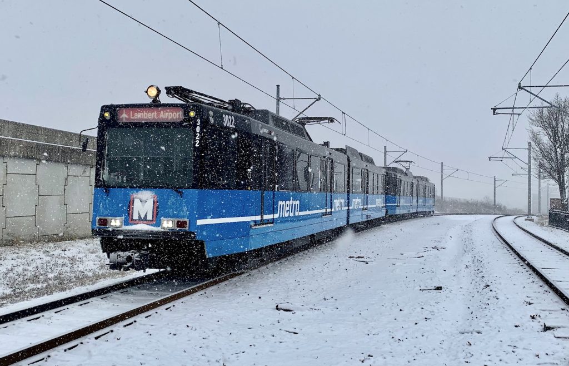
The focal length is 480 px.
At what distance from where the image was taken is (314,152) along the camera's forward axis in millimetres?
13164

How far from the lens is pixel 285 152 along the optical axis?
10.9 meters

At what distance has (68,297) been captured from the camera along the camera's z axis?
21.9 ft

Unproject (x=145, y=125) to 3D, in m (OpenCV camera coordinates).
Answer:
(-2.31, -0.96, 8.05)

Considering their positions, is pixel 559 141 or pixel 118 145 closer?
pixel 118 145

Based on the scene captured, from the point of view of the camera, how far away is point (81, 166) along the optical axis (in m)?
14.6

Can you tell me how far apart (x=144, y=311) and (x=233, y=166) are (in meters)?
3.16

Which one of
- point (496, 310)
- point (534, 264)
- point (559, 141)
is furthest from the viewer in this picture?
point (559, 141)

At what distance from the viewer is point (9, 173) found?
1206 cm

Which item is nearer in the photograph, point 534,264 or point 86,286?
point 86,286

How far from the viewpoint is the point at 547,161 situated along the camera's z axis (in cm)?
3506

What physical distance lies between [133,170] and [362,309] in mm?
4253

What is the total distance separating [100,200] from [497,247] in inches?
485

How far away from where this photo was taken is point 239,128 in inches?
344

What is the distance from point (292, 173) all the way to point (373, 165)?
39.7 ft

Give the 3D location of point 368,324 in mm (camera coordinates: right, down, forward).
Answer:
(1045, 1748, 6004)

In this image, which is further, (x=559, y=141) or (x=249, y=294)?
(x=559, y=141)

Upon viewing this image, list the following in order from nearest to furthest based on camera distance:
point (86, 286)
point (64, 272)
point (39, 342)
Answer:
1. point (39, 342)
2. point (86, 286)
3. point (64, 272)

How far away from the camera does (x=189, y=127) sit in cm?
790

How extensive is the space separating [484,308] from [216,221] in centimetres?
432

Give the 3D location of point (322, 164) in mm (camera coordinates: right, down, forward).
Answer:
(1076, -518, 13875)

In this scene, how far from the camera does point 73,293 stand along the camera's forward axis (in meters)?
7.28

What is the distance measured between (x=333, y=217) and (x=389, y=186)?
12.2m
